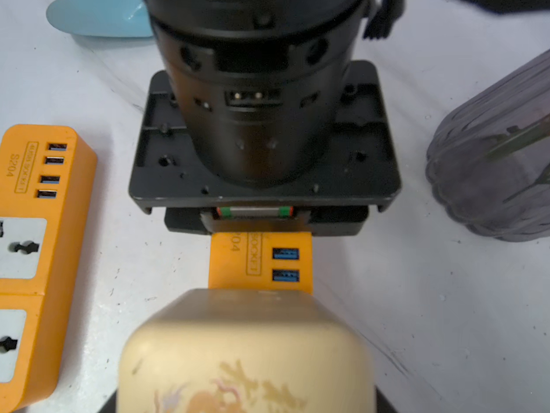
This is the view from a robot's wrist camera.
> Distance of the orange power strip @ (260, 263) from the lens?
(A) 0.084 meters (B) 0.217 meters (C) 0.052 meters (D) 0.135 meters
D
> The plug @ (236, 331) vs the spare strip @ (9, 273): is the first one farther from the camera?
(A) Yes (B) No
B
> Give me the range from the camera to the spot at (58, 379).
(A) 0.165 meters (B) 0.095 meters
A
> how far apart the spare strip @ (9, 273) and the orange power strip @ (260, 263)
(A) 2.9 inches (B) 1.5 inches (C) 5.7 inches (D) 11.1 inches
C
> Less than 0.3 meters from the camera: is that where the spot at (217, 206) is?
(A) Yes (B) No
A
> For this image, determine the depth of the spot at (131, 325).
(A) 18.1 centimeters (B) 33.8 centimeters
A
